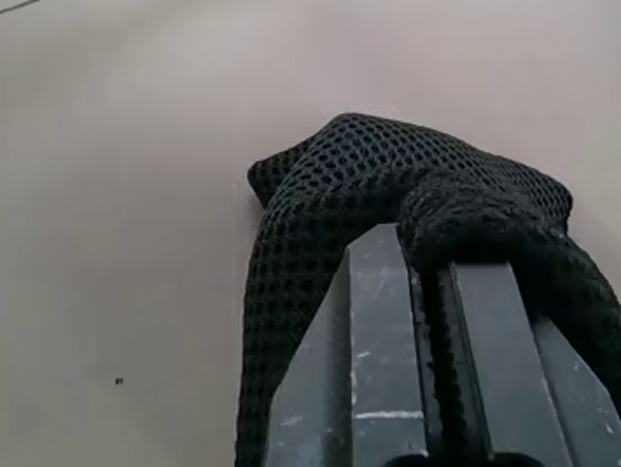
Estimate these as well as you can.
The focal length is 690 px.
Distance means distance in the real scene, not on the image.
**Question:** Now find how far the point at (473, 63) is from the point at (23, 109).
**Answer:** 14.3 cm

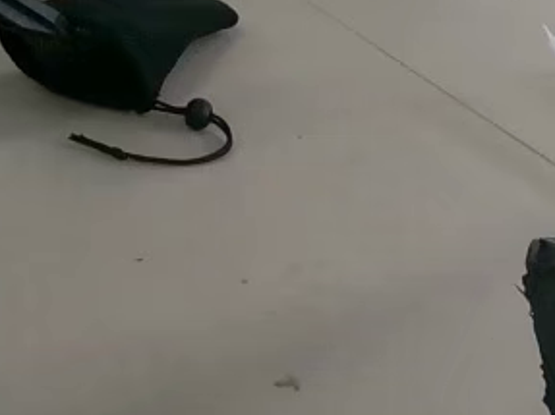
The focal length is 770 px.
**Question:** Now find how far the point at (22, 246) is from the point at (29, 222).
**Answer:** 1.5 cm

